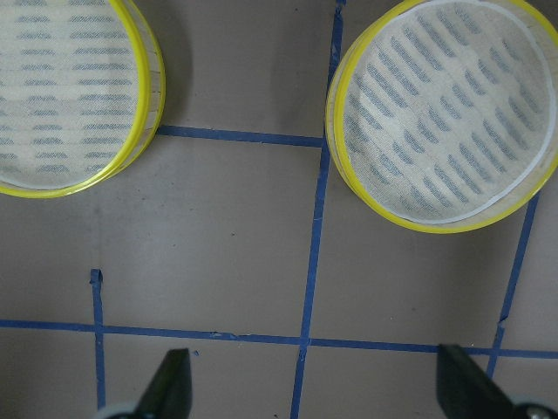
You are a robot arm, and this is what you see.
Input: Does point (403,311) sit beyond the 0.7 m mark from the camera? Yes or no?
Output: No.
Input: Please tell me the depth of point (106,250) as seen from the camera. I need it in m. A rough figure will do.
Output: About 0.45 m.
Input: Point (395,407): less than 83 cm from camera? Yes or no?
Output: Yes.
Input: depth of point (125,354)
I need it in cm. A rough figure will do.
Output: It's 49 cm away.
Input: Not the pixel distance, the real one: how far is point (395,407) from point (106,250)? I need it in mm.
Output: Somewhere around 402 mm.
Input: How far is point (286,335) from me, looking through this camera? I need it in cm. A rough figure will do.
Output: It's roughly 49 cm from the lens.
